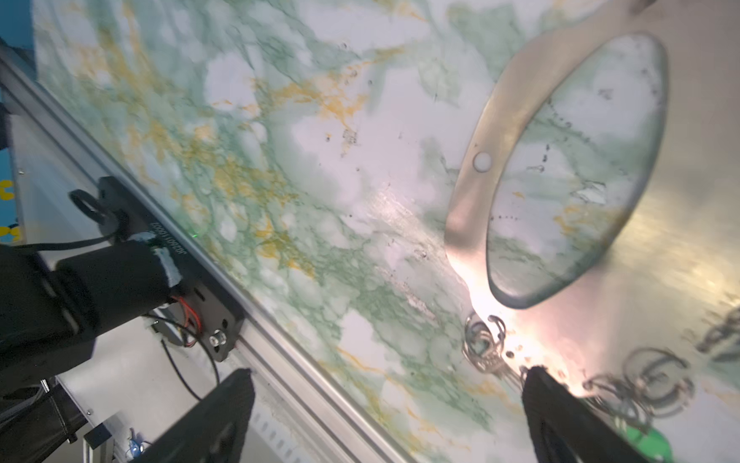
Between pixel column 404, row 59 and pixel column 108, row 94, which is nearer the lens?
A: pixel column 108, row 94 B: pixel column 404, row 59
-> B
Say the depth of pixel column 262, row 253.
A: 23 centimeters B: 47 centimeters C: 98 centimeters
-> A
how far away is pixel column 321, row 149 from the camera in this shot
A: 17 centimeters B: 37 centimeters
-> A
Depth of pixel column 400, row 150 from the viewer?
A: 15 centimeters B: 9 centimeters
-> A
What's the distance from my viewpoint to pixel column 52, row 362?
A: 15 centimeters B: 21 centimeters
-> B
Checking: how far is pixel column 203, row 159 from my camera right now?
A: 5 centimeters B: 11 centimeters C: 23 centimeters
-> C
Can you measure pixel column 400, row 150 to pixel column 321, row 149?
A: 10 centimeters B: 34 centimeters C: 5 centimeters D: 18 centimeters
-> C
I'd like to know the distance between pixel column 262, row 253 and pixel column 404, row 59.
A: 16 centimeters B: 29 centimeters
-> A
